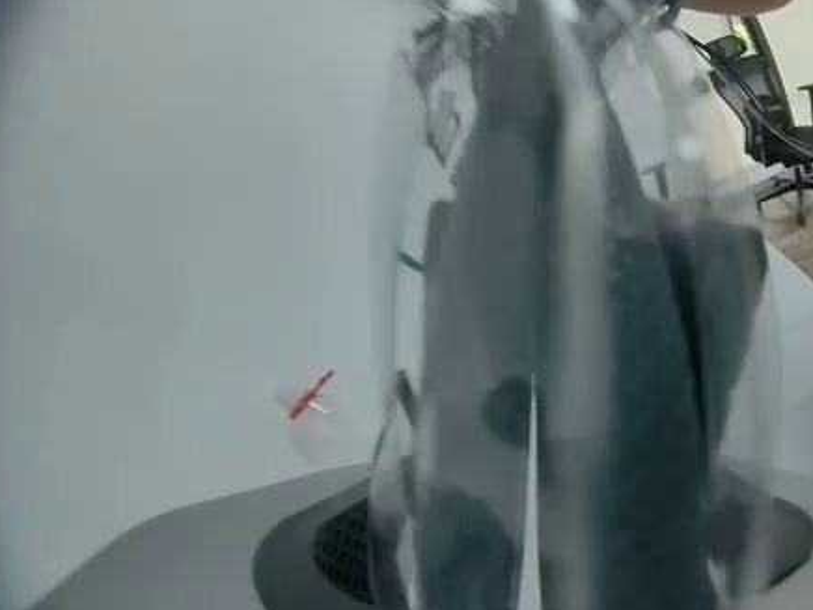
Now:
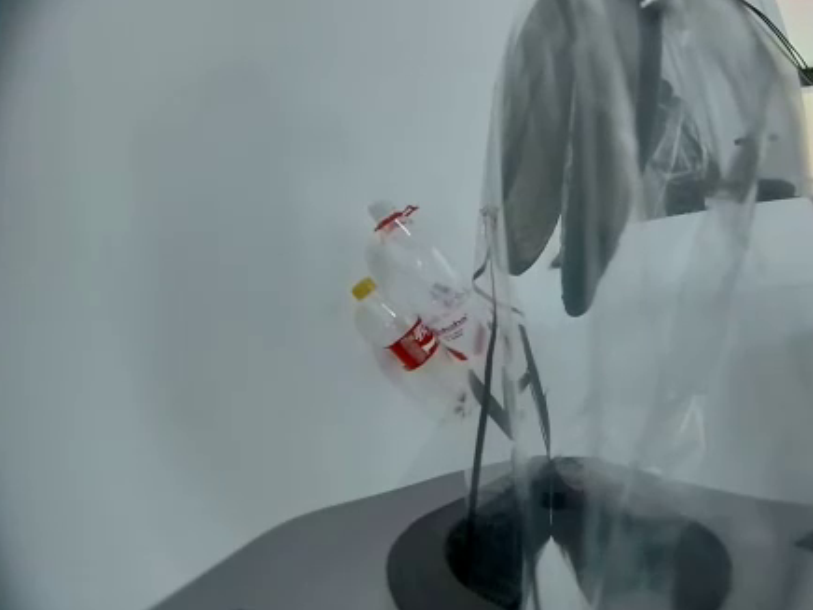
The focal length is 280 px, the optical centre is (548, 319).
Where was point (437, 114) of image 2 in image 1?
[333, 239]
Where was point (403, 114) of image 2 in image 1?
[293, 252]
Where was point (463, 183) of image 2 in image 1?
[381, 313]
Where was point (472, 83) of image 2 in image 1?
[367, 189]
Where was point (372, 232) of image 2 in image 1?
[289, 415]
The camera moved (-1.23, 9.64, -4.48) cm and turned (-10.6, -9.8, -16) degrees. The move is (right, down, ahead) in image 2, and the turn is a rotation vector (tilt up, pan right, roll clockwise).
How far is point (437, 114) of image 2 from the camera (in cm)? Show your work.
In image 1: (333, 239)
Lens distortion: too large to triangulate
Estimated depth ≈ 40.6 cm
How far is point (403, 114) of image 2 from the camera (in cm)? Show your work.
In image 1: (293, 252)
Lens distortion: too large to triangulate
Estimated depth ≈ 35.4 cm
